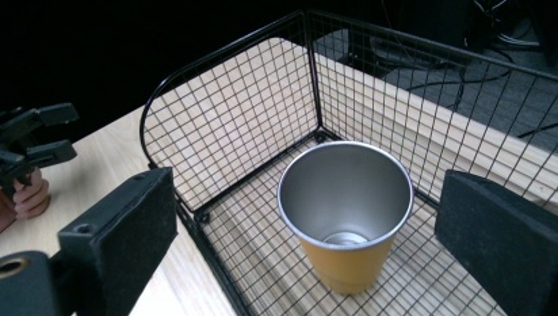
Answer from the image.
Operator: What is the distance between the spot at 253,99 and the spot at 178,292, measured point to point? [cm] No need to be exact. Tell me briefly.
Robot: About 31cm, straight-line.
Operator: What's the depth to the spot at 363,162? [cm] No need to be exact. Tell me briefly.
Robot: 22cm from the camera.
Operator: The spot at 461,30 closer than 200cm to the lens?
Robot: Yes
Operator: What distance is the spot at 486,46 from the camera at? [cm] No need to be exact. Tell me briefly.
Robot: Somewhere near 150cm.
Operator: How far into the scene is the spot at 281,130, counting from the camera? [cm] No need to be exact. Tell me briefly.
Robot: 42cm from the camera.
